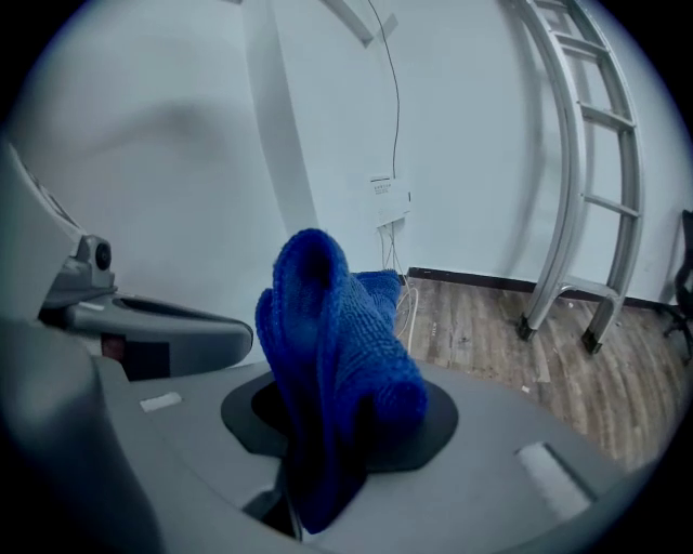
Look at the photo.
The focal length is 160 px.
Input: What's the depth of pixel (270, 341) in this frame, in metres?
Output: Depth: 0.060 metres.
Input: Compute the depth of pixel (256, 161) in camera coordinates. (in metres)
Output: Depth: 0.299 metres.
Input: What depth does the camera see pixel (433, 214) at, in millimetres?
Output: Maybe 865 millimetres.
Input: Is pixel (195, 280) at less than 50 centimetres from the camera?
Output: Yes
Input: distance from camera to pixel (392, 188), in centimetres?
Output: Maybe 66.1 centimetres.
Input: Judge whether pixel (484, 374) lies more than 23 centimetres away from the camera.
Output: Yes
